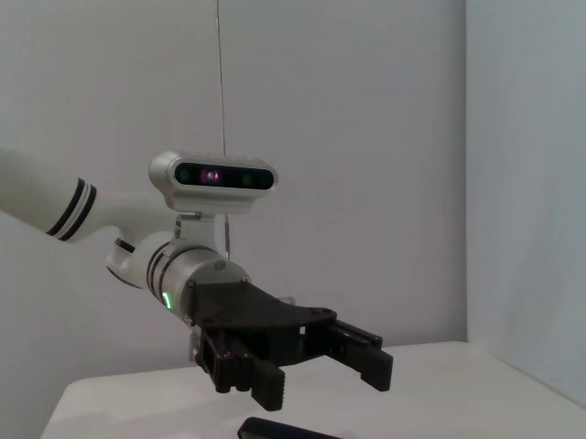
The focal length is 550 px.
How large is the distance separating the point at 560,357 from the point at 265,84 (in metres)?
0.54

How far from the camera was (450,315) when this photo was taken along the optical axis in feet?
3.02

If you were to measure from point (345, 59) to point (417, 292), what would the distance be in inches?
15.16

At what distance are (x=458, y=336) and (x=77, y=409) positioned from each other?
589mm

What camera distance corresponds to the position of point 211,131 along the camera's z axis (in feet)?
2.64

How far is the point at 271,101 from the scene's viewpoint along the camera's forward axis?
0.82 meters

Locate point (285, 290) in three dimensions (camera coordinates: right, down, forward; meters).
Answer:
(-0.022, 0.107, 0.852)

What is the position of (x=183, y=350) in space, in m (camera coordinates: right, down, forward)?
(-0.170, 0.191, 0.818)

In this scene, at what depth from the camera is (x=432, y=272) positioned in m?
0.91

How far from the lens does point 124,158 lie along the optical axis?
2.576ft

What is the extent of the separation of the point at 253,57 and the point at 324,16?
123 millimetres

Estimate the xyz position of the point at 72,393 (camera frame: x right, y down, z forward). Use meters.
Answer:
(-0.287, 0.220, 0.711)

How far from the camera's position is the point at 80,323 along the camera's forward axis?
790 mm

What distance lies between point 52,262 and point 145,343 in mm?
172

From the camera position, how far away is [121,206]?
52.1 centimetres

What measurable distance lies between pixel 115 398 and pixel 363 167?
47.8 cm

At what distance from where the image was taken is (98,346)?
797mm

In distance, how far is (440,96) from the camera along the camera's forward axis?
0.88 meters
